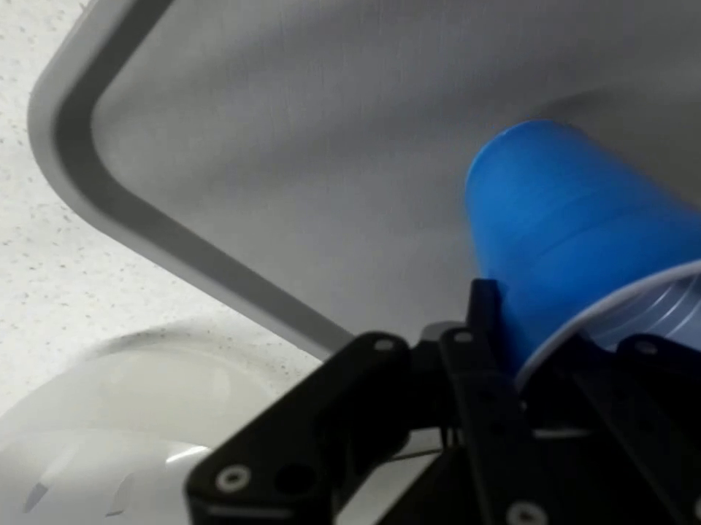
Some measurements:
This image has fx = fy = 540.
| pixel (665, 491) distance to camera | 7 centimeters. |
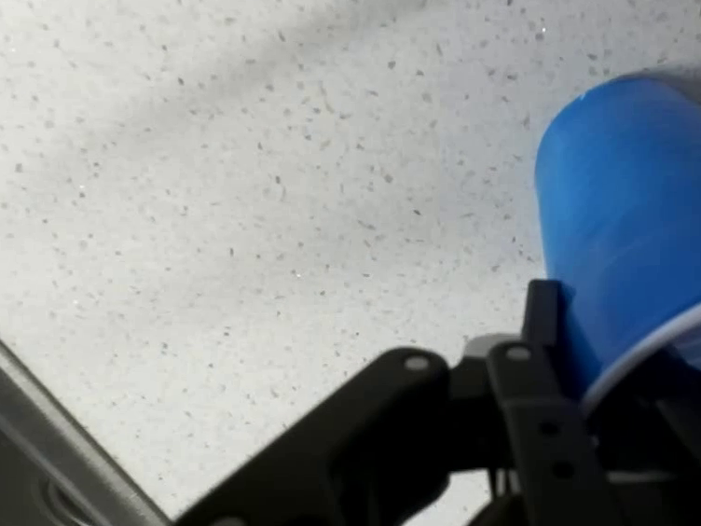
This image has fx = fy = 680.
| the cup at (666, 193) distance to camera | 13 centimeters. |
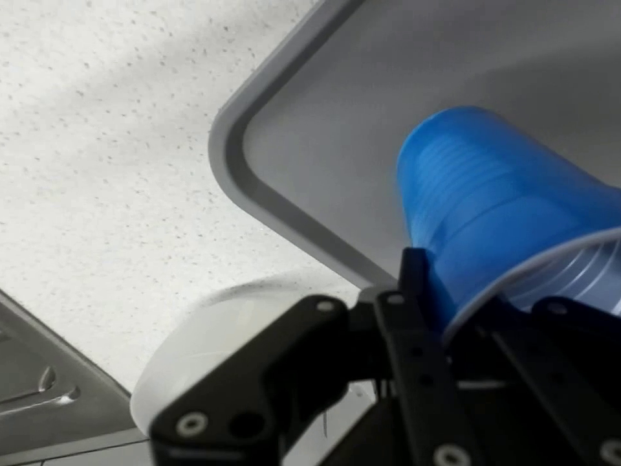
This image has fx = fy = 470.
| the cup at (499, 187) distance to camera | 13 centimeters. |
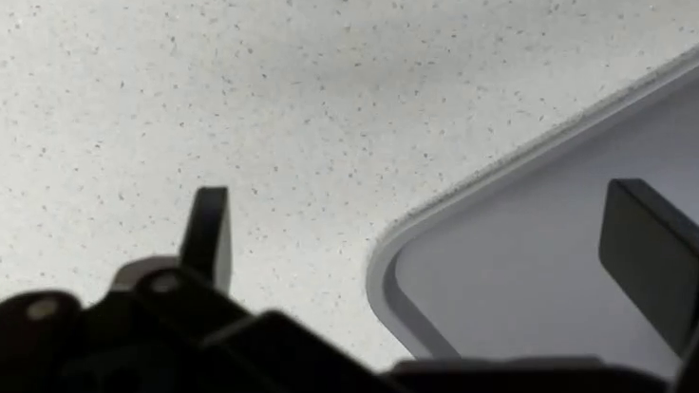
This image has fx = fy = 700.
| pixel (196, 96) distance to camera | 37 centimeters. |
